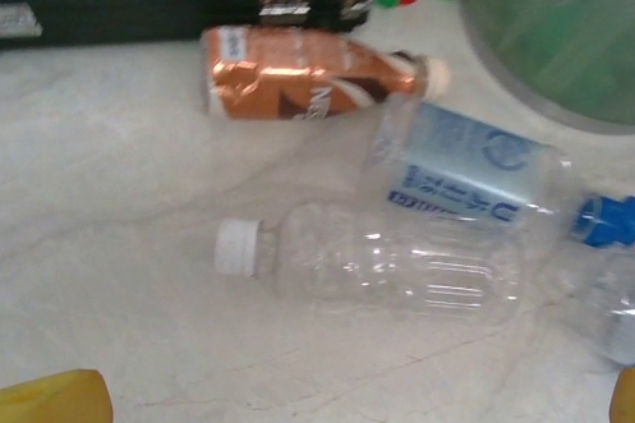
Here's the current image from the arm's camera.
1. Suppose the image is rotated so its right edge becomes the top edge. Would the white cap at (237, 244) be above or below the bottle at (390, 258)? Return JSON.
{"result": "below"}
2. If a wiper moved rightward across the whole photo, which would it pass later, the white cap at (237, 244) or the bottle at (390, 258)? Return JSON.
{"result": "the bottle"}
